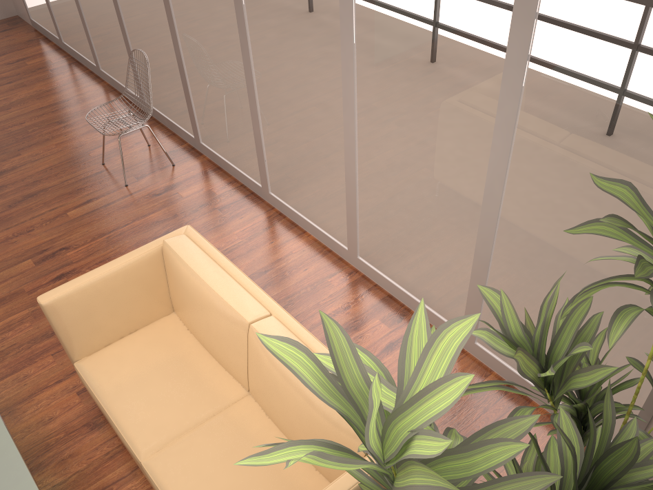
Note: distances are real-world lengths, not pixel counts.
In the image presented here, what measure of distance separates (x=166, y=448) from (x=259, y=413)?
0.45 meters

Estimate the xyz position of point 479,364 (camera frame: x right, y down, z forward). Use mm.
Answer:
(891, 696, 3481)

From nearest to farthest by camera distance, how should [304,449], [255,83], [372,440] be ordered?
[372,440], [304,449], [255,83]

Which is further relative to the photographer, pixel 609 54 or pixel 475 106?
pixel 475 106

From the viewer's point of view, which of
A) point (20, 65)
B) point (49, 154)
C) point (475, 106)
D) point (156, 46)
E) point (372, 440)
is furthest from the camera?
point (20, 65)

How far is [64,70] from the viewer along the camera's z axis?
273 inches

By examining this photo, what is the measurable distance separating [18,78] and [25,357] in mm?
4246

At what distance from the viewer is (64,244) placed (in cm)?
455

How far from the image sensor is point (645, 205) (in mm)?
1713

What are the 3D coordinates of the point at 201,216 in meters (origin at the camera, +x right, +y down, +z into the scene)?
(-0.96, -0.21, 4.73)

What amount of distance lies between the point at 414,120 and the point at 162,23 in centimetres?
271

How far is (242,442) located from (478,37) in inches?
78.8

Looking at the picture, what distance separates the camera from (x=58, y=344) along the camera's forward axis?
3.77m

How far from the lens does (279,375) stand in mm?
2541

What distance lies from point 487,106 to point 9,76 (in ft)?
19.8

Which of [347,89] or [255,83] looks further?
[255,83]

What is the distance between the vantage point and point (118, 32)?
5702mm

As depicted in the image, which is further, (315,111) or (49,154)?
(49,154)

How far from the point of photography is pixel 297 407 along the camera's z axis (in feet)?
8.17

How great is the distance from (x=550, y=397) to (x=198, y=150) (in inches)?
166

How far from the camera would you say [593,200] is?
95.7 inches

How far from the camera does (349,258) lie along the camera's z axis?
4168 millimetres

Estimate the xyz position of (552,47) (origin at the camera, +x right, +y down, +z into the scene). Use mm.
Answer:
(831, -721, 2301)
